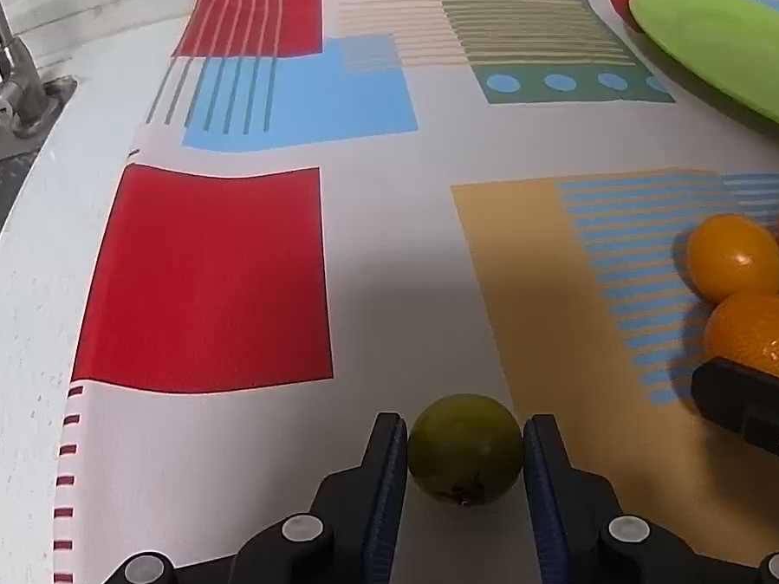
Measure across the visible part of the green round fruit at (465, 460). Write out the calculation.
Real size ≈ 2.5 cm
Opposite edges: (465, 393), (465, 505)
Size in the image = 505 - 393 = 112 px
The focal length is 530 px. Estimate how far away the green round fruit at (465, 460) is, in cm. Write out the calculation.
Depth = focal length × real size / size in the image = 530 × 2.5 / 112 = 11.8 cm
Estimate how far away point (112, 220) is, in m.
0.160
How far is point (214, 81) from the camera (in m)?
0.229
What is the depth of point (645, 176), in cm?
21.5
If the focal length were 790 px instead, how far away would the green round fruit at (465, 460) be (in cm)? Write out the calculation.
Depth = focal length × real size / size in the image = 790 × 2.5 / 112 = 17.6 cm
